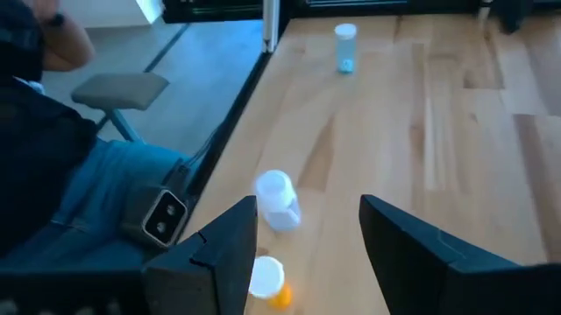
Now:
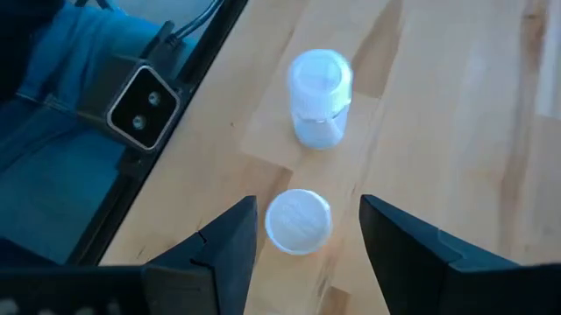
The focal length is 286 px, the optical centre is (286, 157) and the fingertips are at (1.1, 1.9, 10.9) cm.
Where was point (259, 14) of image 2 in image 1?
[239, 147]
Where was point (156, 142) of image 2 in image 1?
[171, 240]
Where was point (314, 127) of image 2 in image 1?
[277, 216]
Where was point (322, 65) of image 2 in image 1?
[273, 179]
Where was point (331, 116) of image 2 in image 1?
[286, 208]
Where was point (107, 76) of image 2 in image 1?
[142, 199]
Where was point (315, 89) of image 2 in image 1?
[271, 193]
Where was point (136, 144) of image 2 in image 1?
[159, 243]
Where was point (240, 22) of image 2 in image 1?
[225, 151]
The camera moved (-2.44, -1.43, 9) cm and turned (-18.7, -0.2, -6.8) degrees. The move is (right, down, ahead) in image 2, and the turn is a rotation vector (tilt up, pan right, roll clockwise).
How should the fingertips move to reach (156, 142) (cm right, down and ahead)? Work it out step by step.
Match in image 1: (171, 240)
Lens distortion: small, but the parallax is too slight for a reliable depth
Depth ≈ 19.0 cm
Right of the camera = (x - centre x) · depth / focal length = (156 - 286) · 19.0 / 286 = -8.6 cm
Down from the camera = (y - centre y) · depth / focal length = (142 - 157) · 19.0 / 286 = -1.0 cm
Offset = (right, down, depth) - fingertips = (-8.6, -1.0, 19.0) - (1.1, 1.9, 10.9) = (-9.7, -2.9, 8.1) cm
Between the fingers? no
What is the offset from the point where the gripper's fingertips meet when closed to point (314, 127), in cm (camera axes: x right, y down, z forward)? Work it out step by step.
Match in image 1: (277, 216)
Lens distortion: small
Corrected for the turn = (277, 216) rotated by (18.7, 0.2, 6.8) degrees = (277, 120)
Shift in x = 277 - 314 = -37 px
Pixels from centre = 277 - 286 = -9 px
Depth = (focal length · move right - pixels from centre · move ahead) / shift = (286 · (-2.44) - (-9) · 9) / (-37) = (-697.84 - (-81)) / (-37) = -616.84 / (-37) = 16.7 cm
Right of the camera = (x - centre x) · depth / focal length = (314 - 286) · 16.7 / 286 = 1.6 cm
Down from the camera = (y - centre y) · depth / focal length = (127 - 157) · 16.7 / 286 = -1.8 cm
Offset = (right, down, depth) - fingertips = (1.6, -1.8, 16.7) - (1.1, 1.9, 10.9) = (0.5, -3.7, 5.8) cm
Between the fingers? no
